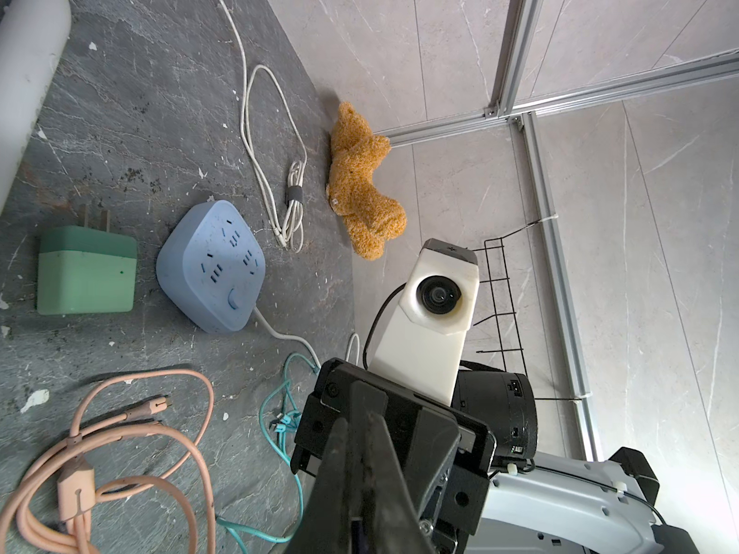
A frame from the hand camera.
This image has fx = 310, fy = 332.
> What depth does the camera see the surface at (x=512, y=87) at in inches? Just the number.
26.9
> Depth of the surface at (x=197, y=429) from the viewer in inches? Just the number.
10.6
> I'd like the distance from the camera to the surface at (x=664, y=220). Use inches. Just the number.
26.5
